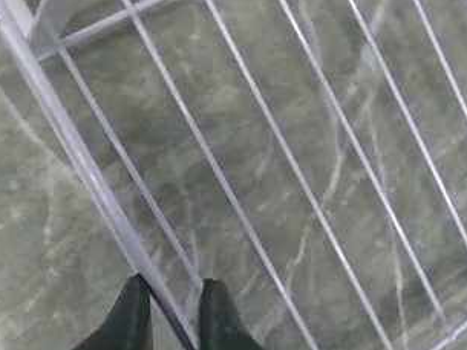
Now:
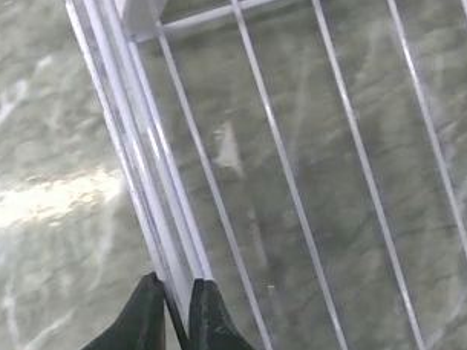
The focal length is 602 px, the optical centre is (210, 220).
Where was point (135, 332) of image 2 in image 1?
on the gripper
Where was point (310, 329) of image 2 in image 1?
out of view
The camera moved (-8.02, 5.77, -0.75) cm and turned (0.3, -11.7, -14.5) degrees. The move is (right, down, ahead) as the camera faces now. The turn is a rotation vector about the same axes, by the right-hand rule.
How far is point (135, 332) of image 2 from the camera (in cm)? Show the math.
Match in image 1: it moves with the camera, so can't triangulate
Depth by eye ≈ 10.4 cm
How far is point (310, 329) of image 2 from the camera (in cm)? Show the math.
Match in image 1: out of view, so can't triangulate
Depth by eye ≈ 26.2 cm
